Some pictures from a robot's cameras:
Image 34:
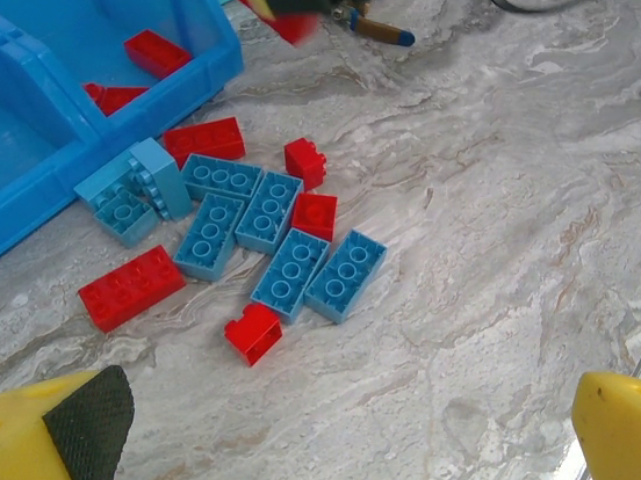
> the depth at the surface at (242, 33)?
50.7 centimeters
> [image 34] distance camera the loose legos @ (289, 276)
33.2 centimeters
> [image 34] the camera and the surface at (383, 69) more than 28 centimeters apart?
Yes
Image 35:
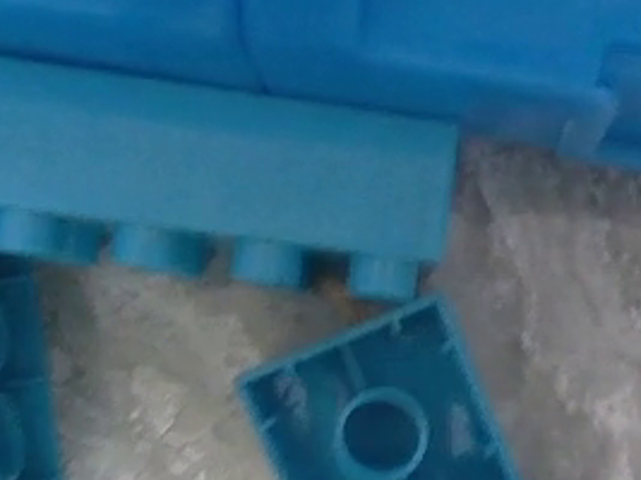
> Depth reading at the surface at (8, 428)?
14.3 centimeters
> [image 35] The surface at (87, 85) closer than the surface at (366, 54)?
No
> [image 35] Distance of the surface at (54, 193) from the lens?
12.9 centimeters
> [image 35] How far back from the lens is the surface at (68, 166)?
12.9 centimeters
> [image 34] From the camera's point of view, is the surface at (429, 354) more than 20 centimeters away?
Yes
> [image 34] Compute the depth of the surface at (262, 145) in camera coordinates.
41.8 centimeters
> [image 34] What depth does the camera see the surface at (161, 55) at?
44.3 centimeters
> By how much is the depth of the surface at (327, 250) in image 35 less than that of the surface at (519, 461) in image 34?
15.3 centimeters
